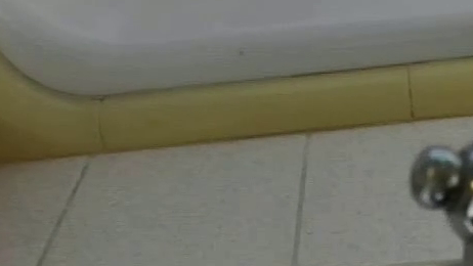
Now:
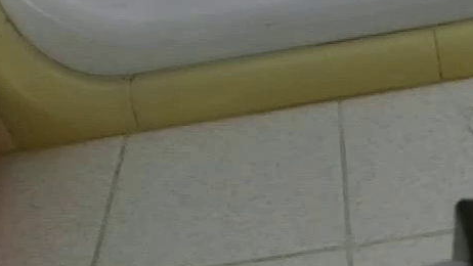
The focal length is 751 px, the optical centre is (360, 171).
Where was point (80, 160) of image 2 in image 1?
[41, 176]
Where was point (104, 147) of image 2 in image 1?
[67, 166]
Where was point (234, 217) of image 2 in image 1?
[183, 240]
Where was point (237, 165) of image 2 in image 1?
[194, 189]
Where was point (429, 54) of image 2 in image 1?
[401, 92]
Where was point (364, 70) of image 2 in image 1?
[335, 104]
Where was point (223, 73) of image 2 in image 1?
[193, 99]
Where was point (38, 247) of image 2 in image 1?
out of view
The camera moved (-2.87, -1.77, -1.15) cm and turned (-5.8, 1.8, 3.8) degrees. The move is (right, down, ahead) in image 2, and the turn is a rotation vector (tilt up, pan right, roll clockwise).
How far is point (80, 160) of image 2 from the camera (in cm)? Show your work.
In image 1: (41, 176)
Lens distortion: small
Corrected for the turn = (41, 176) rotated by (5.8, -1.8, -3.8) degrees = (10, 122)
Parallax in x = 10 - 80 = -70 px
Pixels from centre = 10 - 360 = -350 px
Depth = (focal length * move right - pixels from centre * move ahead) / parallax = (751 * (-2.87) - (-350) * (-1.15)) / (-70) = (-2155.37 - 402.5) / (-70) = -2557.87 / (-70) = 36.5 cm
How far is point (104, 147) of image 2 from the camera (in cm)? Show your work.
In image 1: (67, 166)
Lens distortion: small
Corrected for the turn = (67, 166) rotated by (5.8, -1.8, -3.8) degrees = (36, 110)
Parallax in x = 36 - 104 = -68 px
Pixels from centre = 36 - 360 = -324 px
Depth = (focal length * move right - pixels from centre * move ahead) / parallax = (751 * (-2.87) - (-324) * (-1.15)) / (-68) = (-2155.37 - 372.6) / (-68) = -2527.97 / (-68) = 37.2 cm
